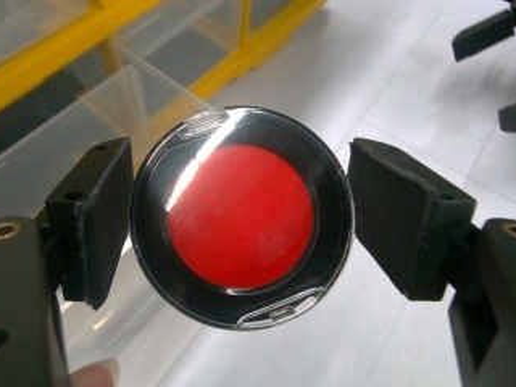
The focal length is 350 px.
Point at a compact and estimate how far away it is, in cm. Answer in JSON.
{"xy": [242, 207], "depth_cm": 8.9}
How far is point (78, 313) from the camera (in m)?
0.21
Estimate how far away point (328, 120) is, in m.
0.29
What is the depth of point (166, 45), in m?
0.23
